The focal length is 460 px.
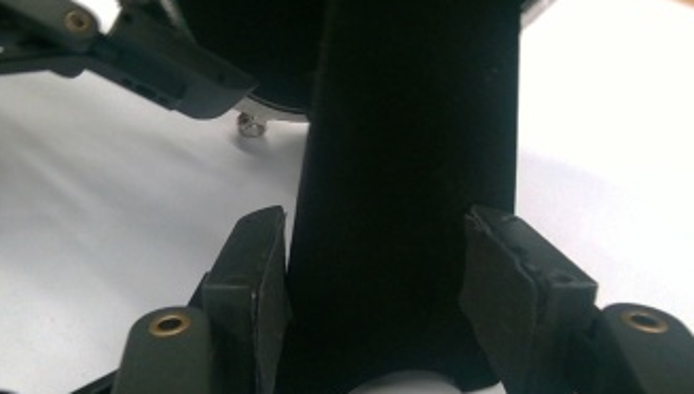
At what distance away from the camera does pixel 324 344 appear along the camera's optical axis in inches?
4.11

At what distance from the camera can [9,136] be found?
173mm

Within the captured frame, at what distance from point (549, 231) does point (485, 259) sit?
102 mm

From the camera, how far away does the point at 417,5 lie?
0.392ft

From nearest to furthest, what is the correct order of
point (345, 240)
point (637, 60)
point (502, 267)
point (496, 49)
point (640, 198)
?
1. point (502, 267)
2. point (345, 240)
3. point (496, 49)
4. point (640, 198)
5. point (637, 60)

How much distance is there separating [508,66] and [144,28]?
96mm

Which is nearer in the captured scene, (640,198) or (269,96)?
(269,96)

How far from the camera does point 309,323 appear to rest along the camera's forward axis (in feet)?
0.338

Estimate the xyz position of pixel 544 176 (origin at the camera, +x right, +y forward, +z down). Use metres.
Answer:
(0.084, 0.197, -0.008)

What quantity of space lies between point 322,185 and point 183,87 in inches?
1.92

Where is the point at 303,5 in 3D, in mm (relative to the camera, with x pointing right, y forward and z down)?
(-13, 135, -56)

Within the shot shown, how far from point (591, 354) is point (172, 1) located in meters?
0.129

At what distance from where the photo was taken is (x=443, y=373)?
120 mm

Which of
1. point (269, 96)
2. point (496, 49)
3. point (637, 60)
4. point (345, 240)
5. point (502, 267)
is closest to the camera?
point (502, 267)

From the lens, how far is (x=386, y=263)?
10.6 centimetres

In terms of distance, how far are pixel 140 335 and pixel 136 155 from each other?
0.128 metres

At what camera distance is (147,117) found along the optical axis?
189mm

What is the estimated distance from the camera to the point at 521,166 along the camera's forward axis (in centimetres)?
20.0

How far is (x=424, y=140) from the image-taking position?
113 mm

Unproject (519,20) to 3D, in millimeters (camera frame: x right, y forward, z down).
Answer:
(46, 126, -47)

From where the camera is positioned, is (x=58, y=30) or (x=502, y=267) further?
(x=58, y=30)

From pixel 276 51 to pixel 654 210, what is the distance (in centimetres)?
16.6

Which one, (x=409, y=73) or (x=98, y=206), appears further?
(x=98, y=206)
